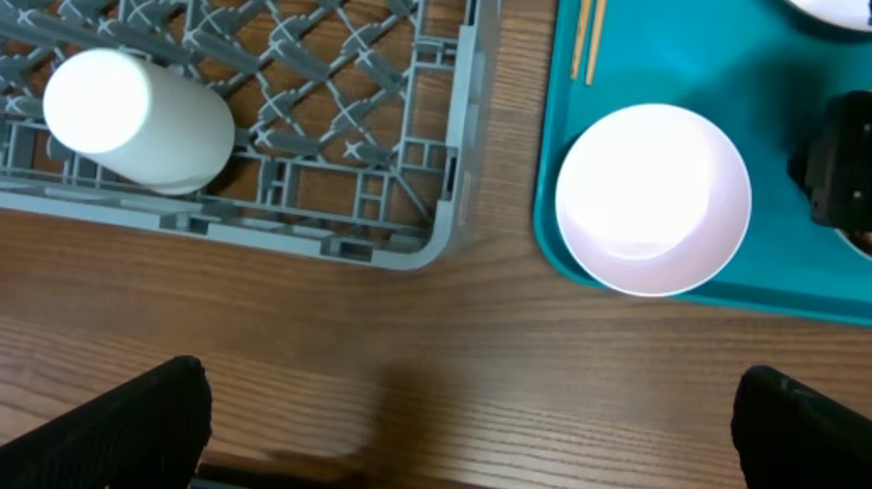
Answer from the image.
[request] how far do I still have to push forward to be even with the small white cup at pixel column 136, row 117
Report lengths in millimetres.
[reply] Around 197 millimetres
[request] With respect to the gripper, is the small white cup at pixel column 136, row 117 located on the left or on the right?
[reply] Left
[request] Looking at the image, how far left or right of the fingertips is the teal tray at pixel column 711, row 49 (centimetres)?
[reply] Right 16.6 centimetres
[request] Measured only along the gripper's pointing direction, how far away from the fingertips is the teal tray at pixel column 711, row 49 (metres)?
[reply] Around 0.318 metres
